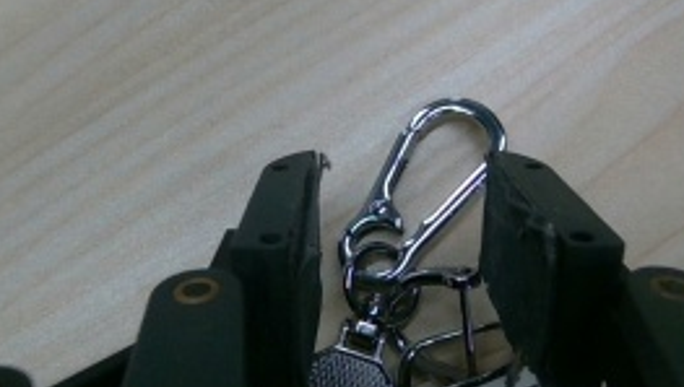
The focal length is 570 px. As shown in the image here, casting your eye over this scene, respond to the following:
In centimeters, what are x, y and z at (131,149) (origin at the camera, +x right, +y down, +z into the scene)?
(-5.0, -1.1, 13.4)

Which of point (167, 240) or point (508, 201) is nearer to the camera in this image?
point (508, 201)

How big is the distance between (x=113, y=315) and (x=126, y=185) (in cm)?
2.9

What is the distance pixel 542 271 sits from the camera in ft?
0.24

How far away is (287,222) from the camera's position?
3.04 inches

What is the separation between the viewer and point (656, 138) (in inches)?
4.96

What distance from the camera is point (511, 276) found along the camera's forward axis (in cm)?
8.4

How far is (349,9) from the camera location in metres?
0.14

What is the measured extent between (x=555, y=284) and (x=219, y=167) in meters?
0.08

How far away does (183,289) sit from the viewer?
0.231ft

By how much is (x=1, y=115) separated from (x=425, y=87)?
0.10 meters

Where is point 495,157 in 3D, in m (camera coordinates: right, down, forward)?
(0.025, -0.006, 0.092)

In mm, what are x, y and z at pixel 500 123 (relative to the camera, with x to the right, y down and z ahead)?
(36, -16, 127)

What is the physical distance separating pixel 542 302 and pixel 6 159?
12.5cm

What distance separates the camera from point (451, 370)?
0.381 ft

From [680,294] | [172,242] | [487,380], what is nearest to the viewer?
[680,294]

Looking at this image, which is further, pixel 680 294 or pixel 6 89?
pixel 6 89

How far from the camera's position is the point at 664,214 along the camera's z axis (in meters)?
0.12

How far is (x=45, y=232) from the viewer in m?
0.13

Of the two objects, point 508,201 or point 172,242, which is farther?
point 172,242

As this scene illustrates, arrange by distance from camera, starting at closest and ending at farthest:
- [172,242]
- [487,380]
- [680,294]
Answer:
1. [680,294]
2. [487,380]
3. [172,242]

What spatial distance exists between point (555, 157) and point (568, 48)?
0.089 feet
